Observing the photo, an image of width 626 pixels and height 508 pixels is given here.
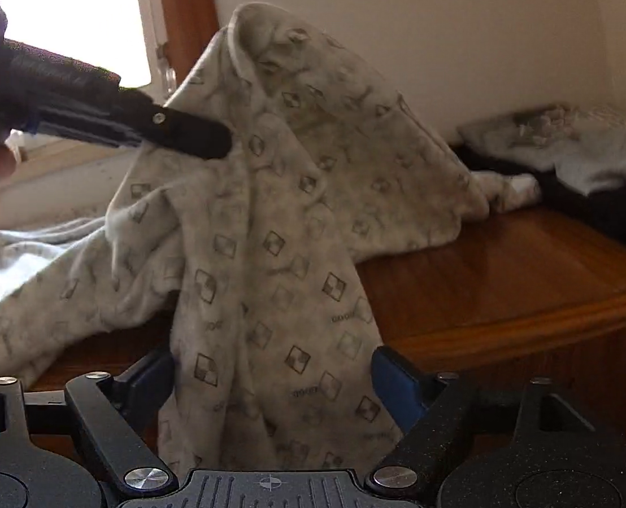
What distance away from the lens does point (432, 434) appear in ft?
0.225

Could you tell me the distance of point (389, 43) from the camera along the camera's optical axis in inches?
19.34

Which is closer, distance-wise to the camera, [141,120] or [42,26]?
[141,120]

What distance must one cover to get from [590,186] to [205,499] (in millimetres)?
283

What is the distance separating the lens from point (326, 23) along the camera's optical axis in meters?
0.482

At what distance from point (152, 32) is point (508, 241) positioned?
595 mm

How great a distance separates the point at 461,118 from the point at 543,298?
40.5 cm

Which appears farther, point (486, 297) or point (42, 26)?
point (42, 26)

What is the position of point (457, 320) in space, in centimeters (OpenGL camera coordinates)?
(6.6, -3.0, -18.1)

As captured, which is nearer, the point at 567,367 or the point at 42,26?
the point at 567,367

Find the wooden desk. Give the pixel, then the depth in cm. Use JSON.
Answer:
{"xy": [518, 284], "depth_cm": 20.0}

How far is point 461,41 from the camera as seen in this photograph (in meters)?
0.490

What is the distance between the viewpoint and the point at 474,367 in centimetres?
15.8

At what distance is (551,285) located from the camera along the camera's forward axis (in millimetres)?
192

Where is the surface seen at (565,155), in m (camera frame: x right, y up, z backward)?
(0.214, 0.081, -0.302)

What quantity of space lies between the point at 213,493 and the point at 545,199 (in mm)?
324

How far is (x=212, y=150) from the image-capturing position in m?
0.160

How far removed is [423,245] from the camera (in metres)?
0.253
